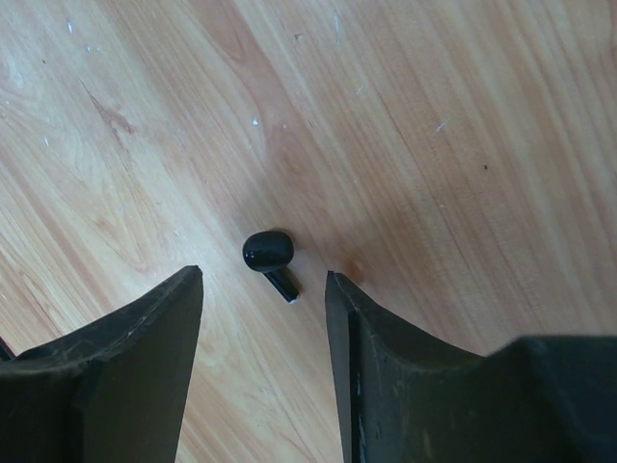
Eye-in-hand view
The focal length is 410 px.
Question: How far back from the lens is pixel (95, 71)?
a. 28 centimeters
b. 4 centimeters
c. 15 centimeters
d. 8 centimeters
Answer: c.

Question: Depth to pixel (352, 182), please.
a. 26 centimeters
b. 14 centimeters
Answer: b.

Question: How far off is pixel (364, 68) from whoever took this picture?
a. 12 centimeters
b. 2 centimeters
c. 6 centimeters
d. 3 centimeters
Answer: a.

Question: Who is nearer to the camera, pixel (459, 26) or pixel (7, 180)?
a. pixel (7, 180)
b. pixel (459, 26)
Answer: b.

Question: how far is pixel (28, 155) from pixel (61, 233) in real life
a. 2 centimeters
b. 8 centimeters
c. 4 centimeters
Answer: c.

